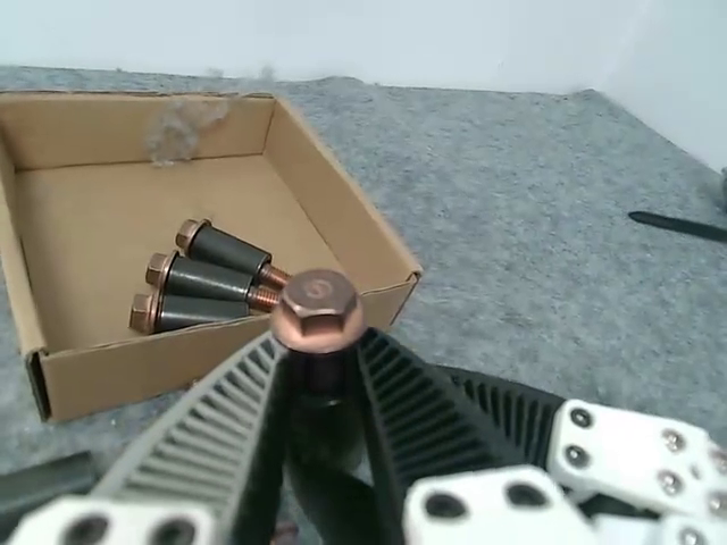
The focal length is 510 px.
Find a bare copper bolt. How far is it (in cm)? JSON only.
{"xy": [316, 318], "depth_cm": 11.5}
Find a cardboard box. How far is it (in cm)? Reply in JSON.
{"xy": [89, 209], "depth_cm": 28.3}
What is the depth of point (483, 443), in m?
0.08
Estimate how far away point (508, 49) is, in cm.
58.7
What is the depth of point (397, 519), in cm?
7.4
